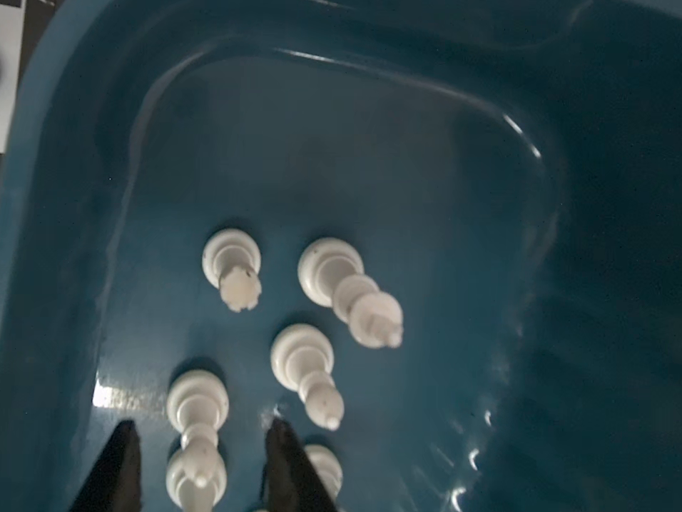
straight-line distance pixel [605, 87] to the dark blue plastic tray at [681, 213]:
3.4 cm
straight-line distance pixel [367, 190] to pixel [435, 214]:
2.3 cm
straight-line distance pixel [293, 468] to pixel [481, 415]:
12.1 cm
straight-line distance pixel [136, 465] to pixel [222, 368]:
7.3 cm
